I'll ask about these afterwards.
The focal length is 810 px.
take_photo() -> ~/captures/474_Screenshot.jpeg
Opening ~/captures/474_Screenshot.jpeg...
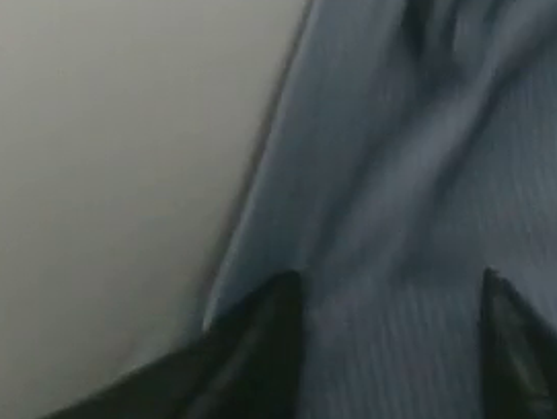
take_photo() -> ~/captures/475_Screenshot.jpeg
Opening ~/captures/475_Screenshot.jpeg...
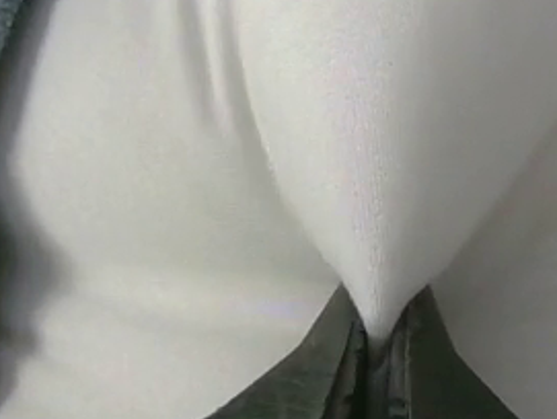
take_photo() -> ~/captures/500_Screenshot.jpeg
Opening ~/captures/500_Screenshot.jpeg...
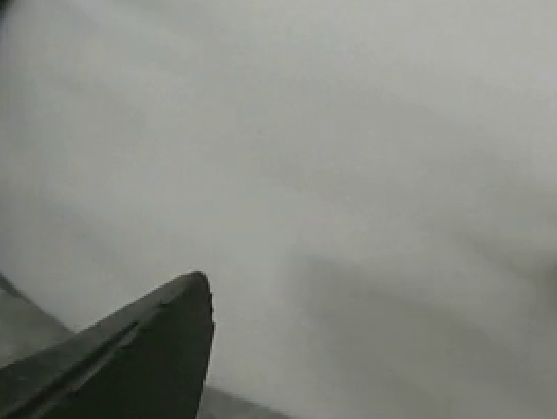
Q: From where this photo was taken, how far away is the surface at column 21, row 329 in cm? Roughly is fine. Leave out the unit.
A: 40
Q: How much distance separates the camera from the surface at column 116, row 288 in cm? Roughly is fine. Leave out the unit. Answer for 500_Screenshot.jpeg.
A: 25
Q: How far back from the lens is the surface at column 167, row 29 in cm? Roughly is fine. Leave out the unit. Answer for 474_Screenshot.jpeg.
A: 13
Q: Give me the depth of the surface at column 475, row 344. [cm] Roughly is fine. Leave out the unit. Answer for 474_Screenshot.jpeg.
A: 13
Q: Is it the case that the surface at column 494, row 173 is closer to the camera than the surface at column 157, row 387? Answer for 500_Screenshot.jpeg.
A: No.
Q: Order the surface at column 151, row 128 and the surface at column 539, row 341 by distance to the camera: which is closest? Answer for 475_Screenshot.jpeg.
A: surface at column 539, row 341
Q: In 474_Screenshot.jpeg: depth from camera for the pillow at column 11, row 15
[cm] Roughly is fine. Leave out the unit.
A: 12
